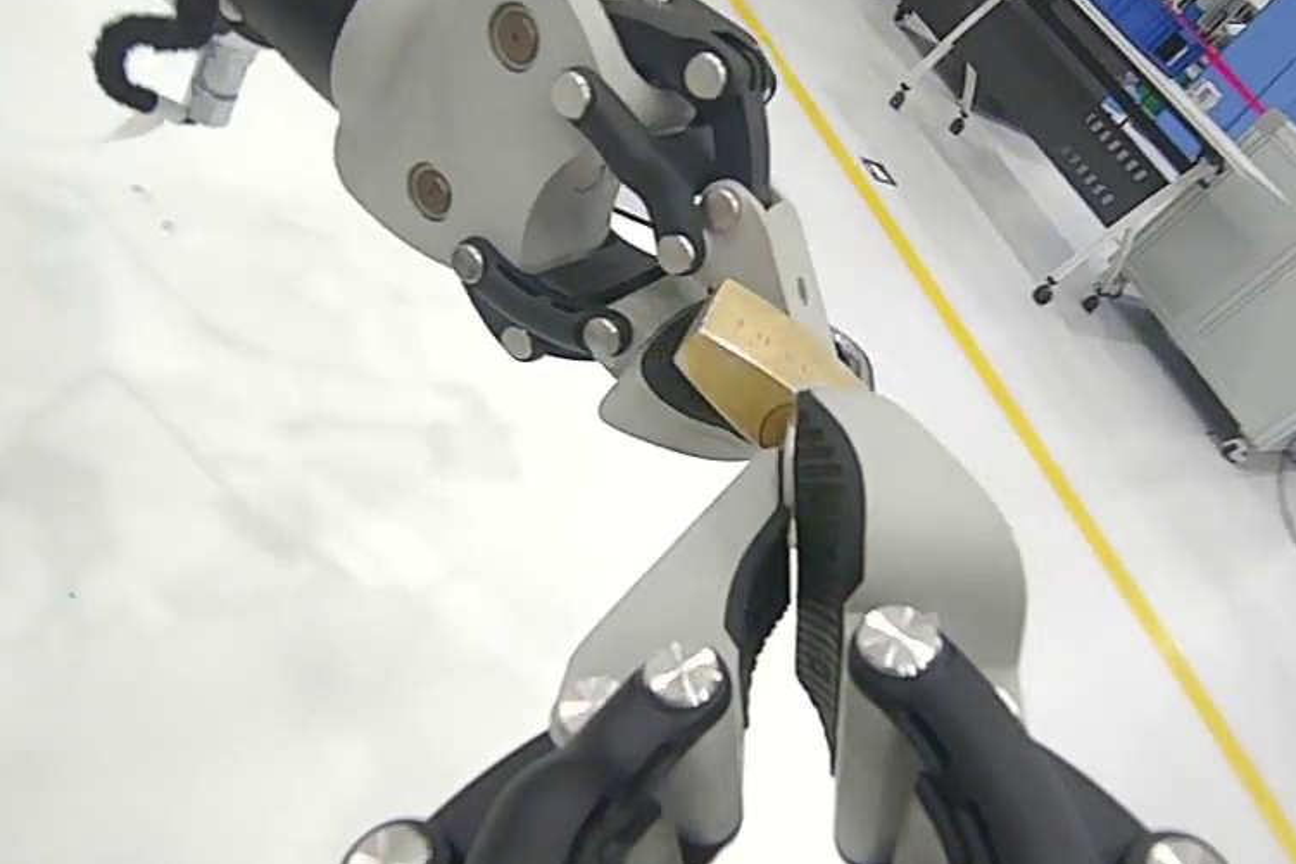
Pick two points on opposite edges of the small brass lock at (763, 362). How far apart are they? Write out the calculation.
Actual span ≈ 2.5 cm
Edge pixels: (714, 412), (802, 324)
Apparent span = √((802 - 714)² + (412 - 324)²) = 124 px
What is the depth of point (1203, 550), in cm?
229.6
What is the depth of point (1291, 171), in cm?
272.2
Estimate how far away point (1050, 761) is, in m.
0.08
